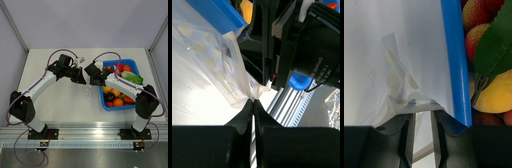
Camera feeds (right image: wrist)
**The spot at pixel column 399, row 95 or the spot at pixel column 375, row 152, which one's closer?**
spot at pixel column 375, row 152

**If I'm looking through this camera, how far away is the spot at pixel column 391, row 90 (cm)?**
27.6

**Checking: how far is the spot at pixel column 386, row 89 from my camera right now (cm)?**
27.6

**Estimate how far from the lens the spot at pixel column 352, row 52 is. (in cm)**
26.8

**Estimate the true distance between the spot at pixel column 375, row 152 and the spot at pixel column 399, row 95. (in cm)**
23.7

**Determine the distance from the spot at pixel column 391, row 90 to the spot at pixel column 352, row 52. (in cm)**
10.7

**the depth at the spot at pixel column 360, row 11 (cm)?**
25.3

